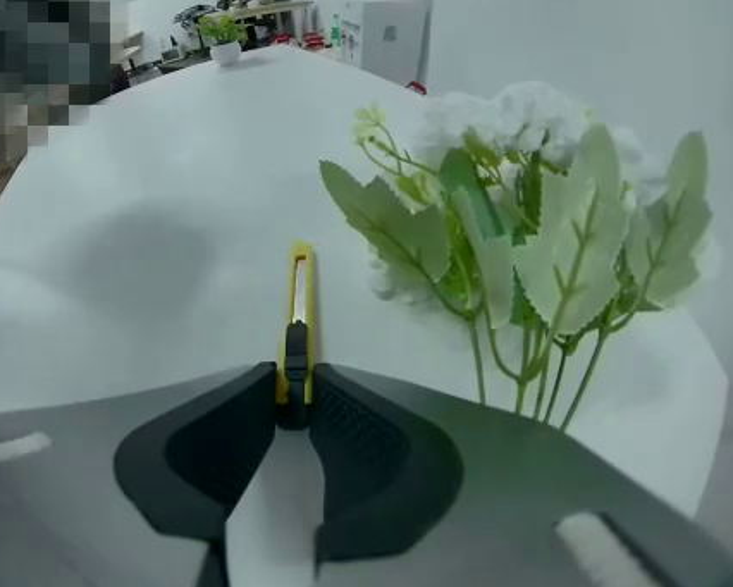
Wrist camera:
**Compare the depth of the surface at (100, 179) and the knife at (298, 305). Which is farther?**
the surface at (100, 179)

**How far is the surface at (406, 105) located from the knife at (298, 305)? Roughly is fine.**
approx. 276 mm

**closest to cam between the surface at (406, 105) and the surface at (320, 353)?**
the surface at (320, 353)

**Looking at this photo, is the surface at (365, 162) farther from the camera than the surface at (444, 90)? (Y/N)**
N

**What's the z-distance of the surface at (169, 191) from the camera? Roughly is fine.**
approx. 166 mm

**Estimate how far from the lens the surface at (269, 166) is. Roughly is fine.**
approx. 192 mm

